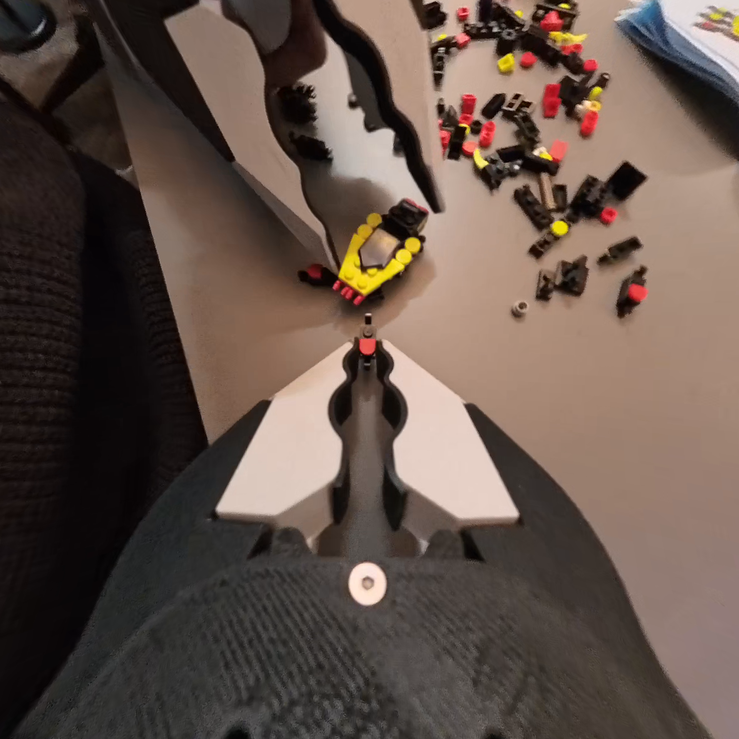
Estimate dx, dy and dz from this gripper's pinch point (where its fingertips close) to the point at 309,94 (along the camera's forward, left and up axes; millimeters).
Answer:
(42, 38, 158)

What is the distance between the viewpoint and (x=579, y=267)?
164 mm

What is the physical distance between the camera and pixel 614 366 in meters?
0.163

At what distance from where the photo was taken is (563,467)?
0.153 meters

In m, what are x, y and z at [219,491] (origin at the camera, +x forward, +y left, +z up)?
(0.068, 0.033, -0.027)

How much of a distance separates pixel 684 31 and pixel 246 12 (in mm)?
257

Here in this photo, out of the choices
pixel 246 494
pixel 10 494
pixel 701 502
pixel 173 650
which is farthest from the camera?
pixel 701 502

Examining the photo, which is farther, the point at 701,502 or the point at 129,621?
the point at 701,502

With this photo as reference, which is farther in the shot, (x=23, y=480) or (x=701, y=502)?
(x=701, y=502)

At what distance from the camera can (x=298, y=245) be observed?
0.180 meters

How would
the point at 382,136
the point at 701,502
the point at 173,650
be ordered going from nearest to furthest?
the point at 173,650
the point at 701,502
the point at 382,136

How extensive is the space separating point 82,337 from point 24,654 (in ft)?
0.405

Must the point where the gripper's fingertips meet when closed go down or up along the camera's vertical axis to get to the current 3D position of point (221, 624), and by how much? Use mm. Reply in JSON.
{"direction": "down", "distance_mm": 52}

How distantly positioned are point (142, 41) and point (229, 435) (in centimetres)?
13.2

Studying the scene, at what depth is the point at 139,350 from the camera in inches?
6.57

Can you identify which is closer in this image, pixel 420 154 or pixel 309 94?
pixel 420 154

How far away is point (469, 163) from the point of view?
190mm

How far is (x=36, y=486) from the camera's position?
0.113 m

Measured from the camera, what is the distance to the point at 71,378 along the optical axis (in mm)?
126

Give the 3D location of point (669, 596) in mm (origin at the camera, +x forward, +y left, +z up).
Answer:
(140, -136, -103)

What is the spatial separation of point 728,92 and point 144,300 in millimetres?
357

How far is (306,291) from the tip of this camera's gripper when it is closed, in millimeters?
51

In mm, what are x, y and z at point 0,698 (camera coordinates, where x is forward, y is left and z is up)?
(107, 127, -113)

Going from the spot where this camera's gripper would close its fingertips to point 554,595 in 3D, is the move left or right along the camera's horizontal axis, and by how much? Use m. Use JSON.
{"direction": "right", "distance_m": 0.031}

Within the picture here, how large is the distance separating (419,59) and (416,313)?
10.3 cm

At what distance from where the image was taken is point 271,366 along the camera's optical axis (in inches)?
6.50

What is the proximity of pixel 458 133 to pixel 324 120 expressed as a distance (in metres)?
0.085
